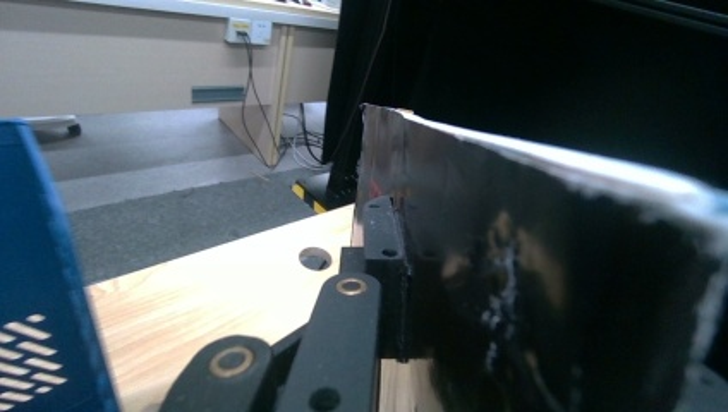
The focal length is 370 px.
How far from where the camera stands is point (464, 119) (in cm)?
145.8

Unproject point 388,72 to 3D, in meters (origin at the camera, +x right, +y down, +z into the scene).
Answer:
(0.097, -0.548, 1.534)

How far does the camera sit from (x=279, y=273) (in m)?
0.509

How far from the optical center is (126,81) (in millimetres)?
1253

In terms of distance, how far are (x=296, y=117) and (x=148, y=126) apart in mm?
777

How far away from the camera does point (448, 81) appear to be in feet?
4.836

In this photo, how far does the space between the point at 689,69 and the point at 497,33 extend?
569mm

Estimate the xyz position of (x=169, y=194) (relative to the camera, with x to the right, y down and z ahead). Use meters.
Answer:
(-0.804, -0.045, 1.521)

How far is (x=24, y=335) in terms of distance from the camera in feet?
0.806

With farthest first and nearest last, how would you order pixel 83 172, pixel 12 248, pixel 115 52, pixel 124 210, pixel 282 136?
pixel 282 136 > pixel 83 172 > pixel 124 210 > pixel 115 52 > pixel 12 248

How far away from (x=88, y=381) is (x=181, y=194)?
4.470 ft

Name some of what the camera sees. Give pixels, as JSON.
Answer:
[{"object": "glossy cover", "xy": [534, 284]}]

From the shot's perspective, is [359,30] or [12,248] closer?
[12,248]

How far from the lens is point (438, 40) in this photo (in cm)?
147.6

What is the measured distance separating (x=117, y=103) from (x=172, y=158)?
1.554ft

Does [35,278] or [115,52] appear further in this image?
[115,52]

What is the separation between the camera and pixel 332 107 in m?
1.578

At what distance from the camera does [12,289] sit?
0.223m
